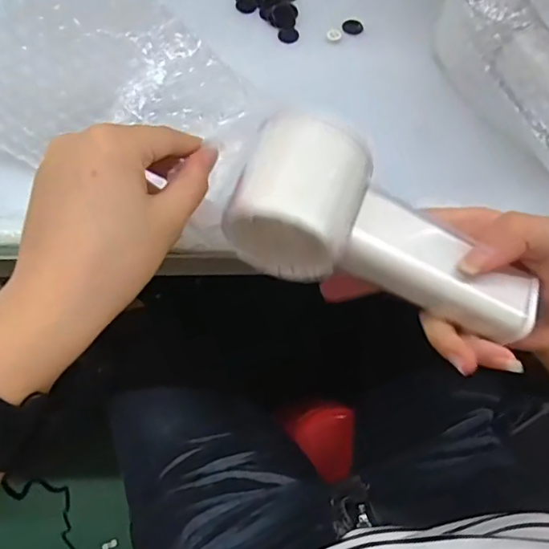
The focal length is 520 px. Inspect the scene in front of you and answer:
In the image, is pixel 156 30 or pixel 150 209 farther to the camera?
pixel 156 30

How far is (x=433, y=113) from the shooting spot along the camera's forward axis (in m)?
0.351

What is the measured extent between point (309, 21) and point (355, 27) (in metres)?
0.035

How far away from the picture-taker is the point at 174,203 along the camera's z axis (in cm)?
23.6

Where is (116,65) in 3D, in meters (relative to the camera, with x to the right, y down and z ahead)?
(-0.088, -0.117, 0.292)

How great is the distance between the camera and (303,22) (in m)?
0.383

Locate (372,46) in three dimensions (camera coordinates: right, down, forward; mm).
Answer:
(70, -164, 377)

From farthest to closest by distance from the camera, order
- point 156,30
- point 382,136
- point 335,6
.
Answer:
point 335,6 → point 382,136 → point 156,30

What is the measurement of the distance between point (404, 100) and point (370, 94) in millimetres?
24

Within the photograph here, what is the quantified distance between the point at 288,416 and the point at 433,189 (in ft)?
1.262

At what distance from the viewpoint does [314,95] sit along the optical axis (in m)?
0.366

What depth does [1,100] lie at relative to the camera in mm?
289

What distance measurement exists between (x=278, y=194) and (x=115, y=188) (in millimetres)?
67

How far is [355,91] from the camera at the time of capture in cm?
36.5

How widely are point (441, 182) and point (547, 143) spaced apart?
74 millimetres

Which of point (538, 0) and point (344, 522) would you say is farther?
point (344, 522)

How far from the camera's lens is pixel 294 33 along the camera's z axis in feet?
1.246

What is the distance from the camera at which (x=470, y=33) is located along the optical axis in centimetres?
32.2

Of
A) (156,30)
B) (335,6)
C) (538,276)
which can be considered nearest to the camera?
(538,276)

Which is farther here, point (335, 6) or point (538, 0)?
point (335, 6)

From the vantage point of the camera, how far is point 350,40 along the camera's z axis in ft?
1.244

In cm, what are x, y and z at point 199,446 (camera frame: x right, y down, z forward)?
(-6.7, 15.3, 46.5)

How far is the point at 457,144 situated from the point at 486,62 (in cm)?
5.3
